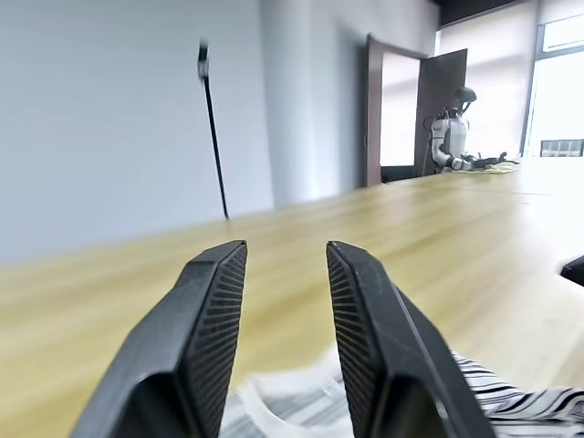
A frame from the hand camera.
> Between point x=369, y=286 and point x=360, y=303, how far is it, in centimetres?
0.6
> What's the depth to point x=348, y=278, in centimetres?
7.0
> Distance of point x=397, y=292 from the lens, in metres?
0.064
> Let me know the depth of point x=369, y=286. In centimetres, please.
6.6
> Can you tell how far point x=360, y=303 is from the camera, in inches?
2.4
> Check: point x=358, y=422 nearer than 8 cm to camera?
Yes.
